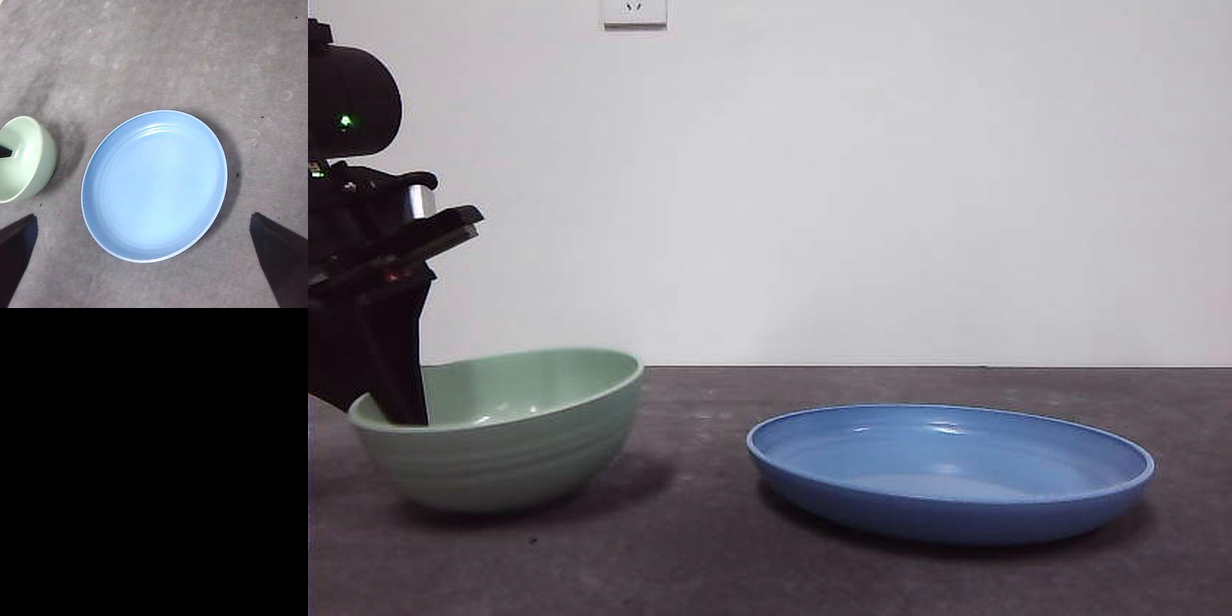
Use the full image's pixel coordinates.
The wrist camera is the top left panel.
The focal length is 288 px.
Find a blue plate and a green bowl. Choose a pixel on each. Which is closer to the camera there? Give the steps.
Blue plate: pixel (155, 186), depth ≈ 37.7 cm
Green bowl: pixel (20, 161), depth ≈ 50.1 cm
Compare the depths: 37.7 < 50.1
Closer: blue plate
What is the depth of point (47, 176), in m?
0.437
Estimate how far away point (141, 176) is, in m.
0.390
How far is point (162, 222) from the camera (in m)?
0.350
